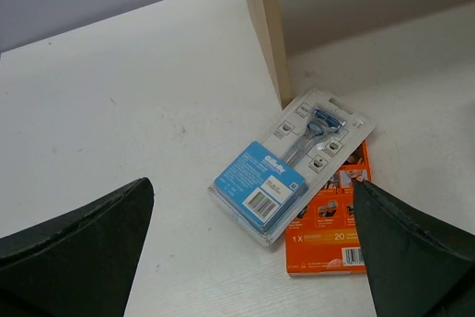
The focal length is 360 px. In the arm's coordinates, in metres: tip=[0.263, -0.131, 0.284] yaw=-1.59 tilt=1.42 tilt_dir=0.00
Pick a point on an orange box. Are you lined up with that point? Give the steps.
Orange box: pixel (321, 236)
Spot straight below the gripper: (296, 289)
Offset right in the picture ~ 0.030 m
Offset up in the picture ~ 0.048 m
Picture right, in the arm's axes = (cos(yaw), sin(yaw)) = (cos(-1.59), sin(-1.59)) = (-0.019, -1.000)
Picture up, in the arm's axes = (-sin(yaw), cos(yaw)) = (1.000, -0.019)
Move = offset right * picture right + offset up * picture up = 0.030 * (-0.019, -1.000) + 0.048 * (1.000, -0.019) = (0.047, -0.031) m
Target = tip + move = (0.263, -0.131) + (0.047, -0.031) = (0.310, -0.162) m
Distance to move = sqrt(0.047**2 + (-0.031)**2) = 0.056 m
Lined up (within 0.02 m)? 0.056 >= 0.02, so no
